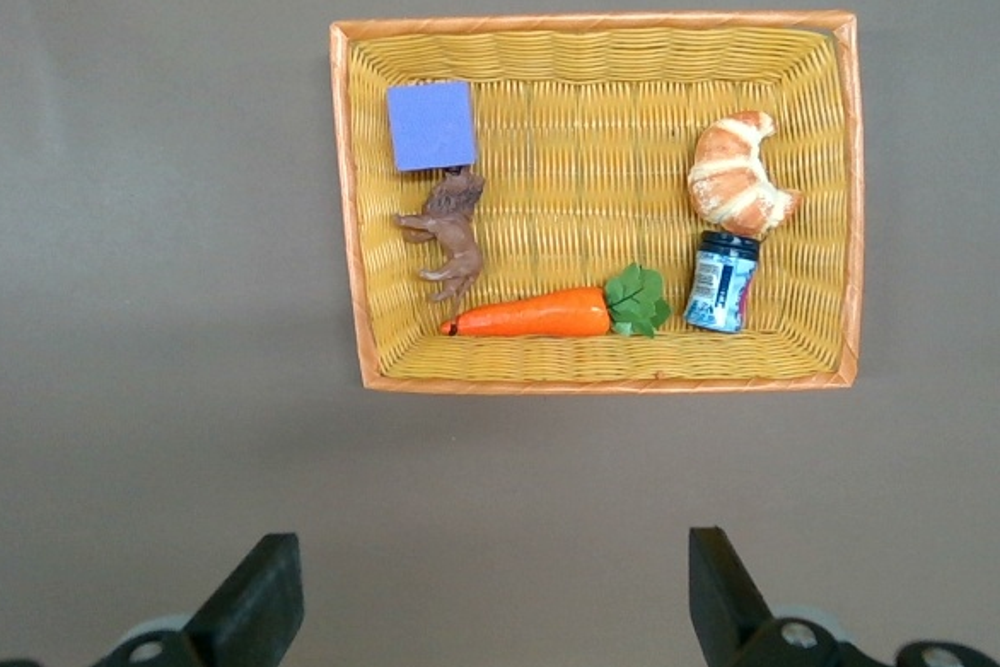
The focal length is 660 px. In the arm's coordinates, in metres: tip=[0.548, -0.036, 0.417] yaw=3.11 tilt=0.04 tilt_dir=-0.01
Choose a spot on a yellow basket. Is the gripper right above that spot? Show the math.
Yellow basket: at (598, 382)
Spot straight below the gripper: (544, 317)
Error right in the picture ≈ 0.044 m
Error up in the picture ≈ -0.049 m
Picture right, in the arm's axes = (cos(yaw), sin(yaw)) = (cos(3.11), sin(3.11)) = (-1.000, 0.032)
Picture up, in the arm's axes = (-sin(yaw), cos(yaw)) = (-0.032, -1.000)
Move = error right × picture right + error up × picture up = 0.044 × (-1.000, 0.032) + (-0.049) × (-0.032, -1.000) = (-0.042, 0.050) m
Target = tip + move = (0.548, -0.036) + (-0.042, 0.050) = (0.506, 0.014) m
Distance to move = √((-0.042)² + 0.050²) = 0.065 m
Lined up (within 0.02 m)? 0.065 ≥ 0.02, so no
